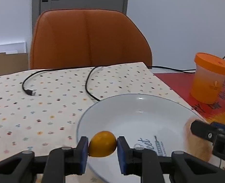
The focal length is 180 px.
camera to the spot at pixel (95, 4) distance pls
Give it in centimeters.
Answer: 148.6 cm.
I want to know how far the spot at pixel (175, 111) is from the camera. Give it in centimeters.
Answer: 29.8 cm.
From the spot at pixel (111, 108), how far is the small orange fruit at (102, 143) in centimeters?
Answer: 15.2 cm.
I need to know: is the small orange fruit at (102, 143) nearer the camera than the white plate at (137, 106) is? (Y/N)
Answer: Y.
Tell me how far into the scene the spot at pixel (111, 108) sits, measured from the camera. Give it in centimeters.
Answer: 28.9 cm.
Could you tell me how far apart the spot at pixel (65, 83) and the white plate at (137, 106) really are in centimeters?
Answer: 17.9 cm.
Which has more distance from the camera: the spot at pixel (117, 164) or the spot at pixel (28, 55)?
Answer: The spot at pixel (28, 55).
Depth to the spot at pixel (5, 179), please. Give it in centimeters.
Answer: 5.9 cm.
